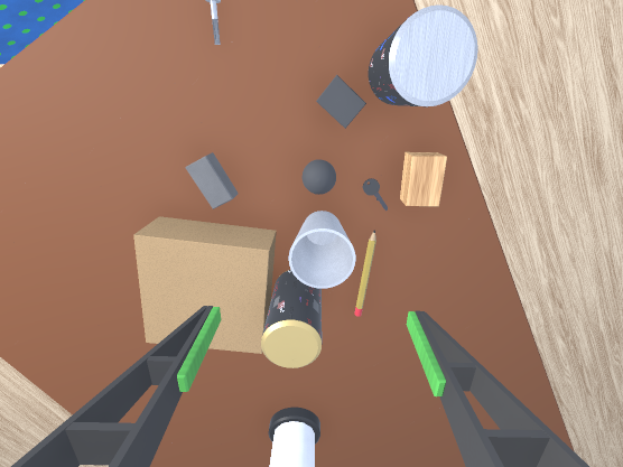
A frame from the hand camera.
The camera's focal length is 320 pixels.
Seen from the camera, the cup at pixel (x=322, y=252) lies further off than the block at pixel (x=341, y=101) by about 8.2 cm.
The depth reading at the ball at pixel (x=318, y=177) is 35.6 cm.
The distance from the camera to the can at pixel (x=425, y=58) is 23.8 cm.
